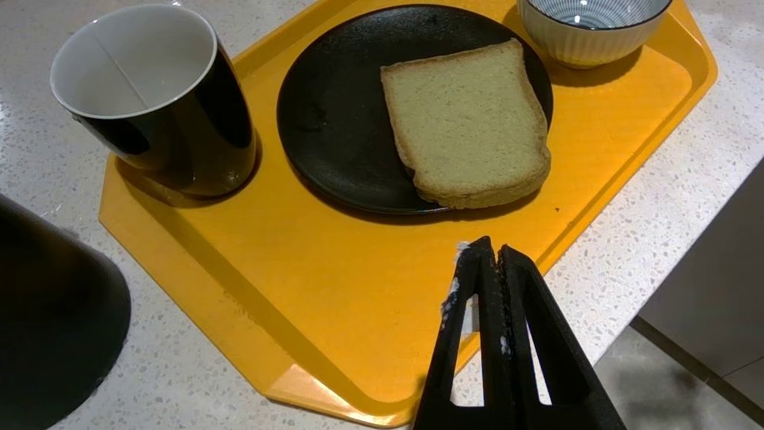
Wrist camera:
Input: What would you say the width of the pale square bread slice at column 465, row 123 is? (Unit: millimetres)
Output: 103 millimetres wide.
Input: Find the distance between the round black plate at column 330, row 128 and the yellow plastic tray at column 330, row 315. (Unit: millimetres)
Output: Best guess: 143 millimetres.
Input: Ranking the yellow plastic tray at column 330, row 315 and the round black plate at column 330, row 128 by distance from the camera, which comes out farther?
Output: The round black plate is further away.
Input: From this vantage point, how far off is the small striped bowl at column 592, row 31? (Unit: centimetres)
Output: 33.2 centimetres, roughly.
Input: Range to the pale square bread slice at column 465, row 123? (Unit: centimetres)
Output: It's about 34.2 centimetres away.
